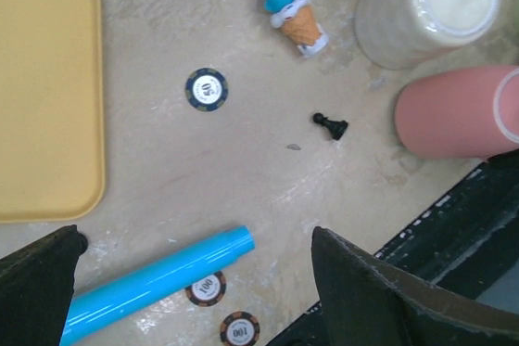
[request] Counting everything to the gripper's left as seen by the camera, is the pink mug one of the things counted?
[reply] no
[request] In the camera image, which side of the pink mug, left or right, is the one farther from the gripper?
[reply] right
